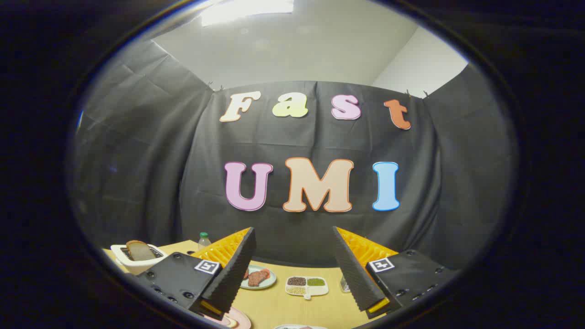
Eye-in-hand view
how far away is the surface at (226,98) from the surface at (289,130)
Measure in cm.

70.3 cm

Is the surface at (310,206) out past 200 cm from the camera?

Nope

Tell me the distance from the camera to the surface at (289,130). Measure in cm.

87.4 cm

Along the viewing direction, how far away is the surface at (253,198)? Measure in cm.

78.2 cm

